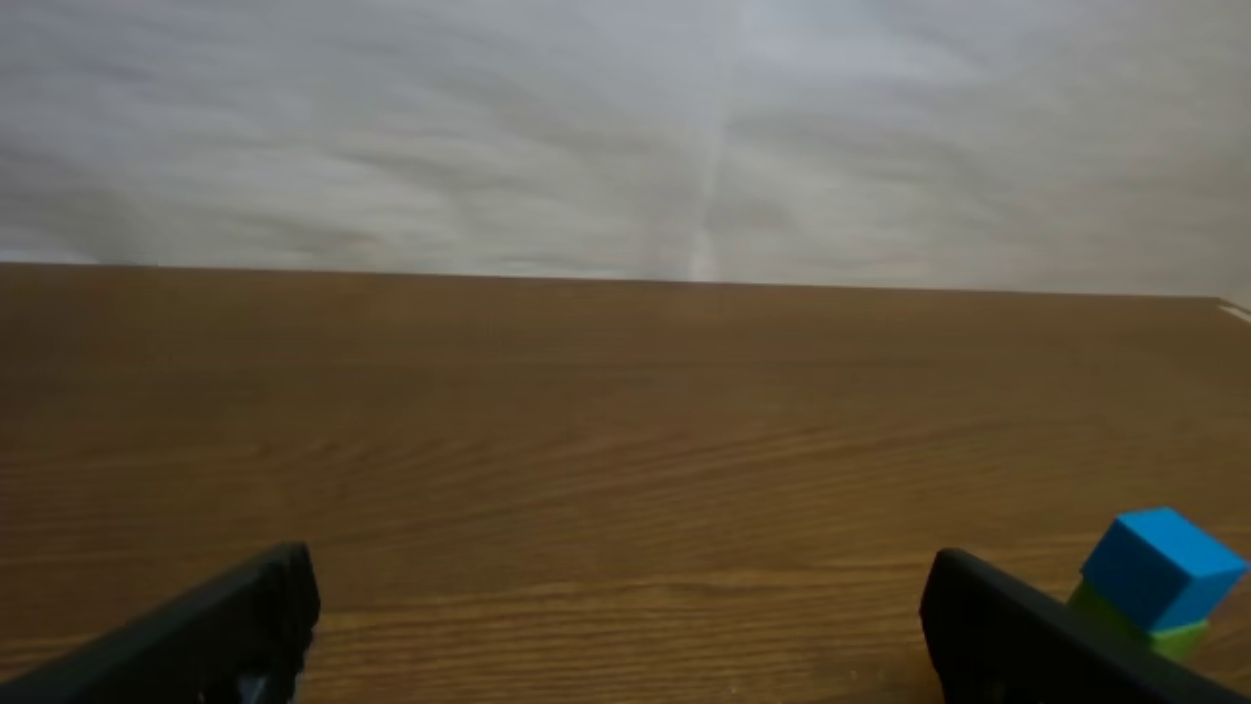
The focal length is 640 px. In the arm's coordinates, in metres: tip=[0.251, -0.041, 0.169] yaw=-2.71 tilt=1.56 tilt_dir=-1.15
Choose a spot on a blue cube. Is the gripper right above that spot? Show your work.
Blue cube: at (1164, 568)
Going straight down, the gripper lands: below the image
Gap right in the image ~ 0.175 m
Gap up in the image ~ 0.083 m
Image right, in the arm's axes = (cos(yaw), sin(yaw)) = (cos(-2.71), sin(-2.71)) = (-0.908, -0.418)
Image up, in the arm's axes = (-sin(yaw), cos(yaw)) = (0.418, -0.908)
Move = gap right * image right + gap up * image up = 0.175 * (-0.908, -0.418) + 0.083 * (0.418, -0.908) = (-0.124, -0.149) m
Goal = tip + move = (0.251, -0.041) + (-0.124, -0.149) = (0.127, -0.190) m
Distance to move = sqrt((-0.124)**2 + (-0.149)**2) = 0.194 m
Lined up (within 0.02 m)? 0.194 >= 0.02, so no
